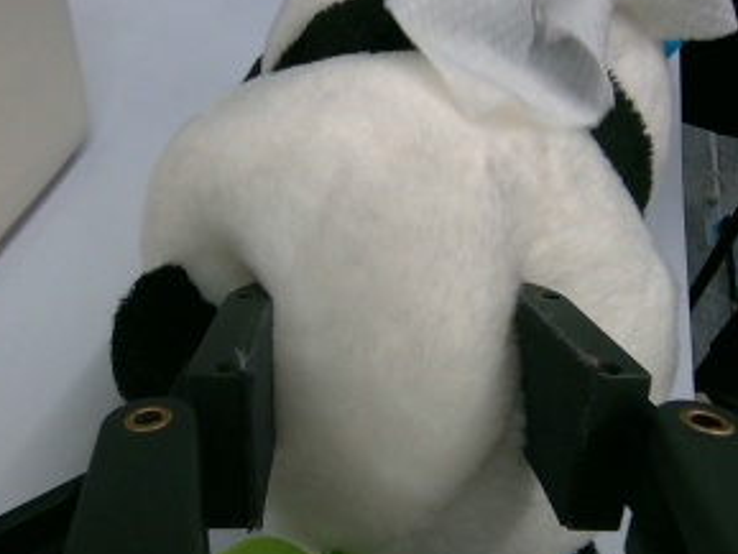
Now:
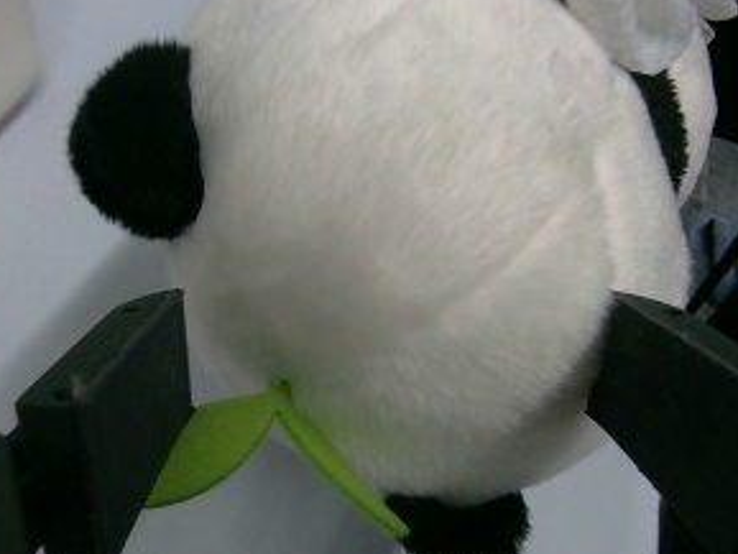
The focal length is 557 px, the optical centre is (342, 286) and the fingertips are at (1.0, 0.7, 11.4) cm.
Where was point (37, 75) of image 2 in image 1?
[85, 132]
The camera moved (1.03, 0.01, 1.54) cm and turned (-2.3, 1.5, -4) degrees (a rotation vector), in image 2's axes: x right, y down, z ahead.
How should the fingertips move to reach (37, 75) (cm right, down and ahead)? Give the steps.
In image 1: (85, 132)
Lens distortion: small
With the camera's turn undone = (85, 132) rotated by (2.3, -1.5, 4) degrees = (76, 87)
Shift in x = 76 - 37 = 39 px
Pixels from centre = 76 - 342 = -266 px
Depth = (focal length · move right - pixels from centre · move ahead) / shift = (557 · 1.03 - (-266) · 1.54) / 39 = (573.71 - (-409.64)) / 39 = 983.35 / 39 = 25.2 cm
Right of the camera ≈ -14.0 cm
Down from the camera ≈ -9.7 cm
From the fingertips = (right, down, depth) - fingertips = (-14.0, -9.7, 25.2) - (1.0, 0.7, 11.4) = (-15.0, -10.4, 13.8) cm
Is that point where the fingertips would close? no
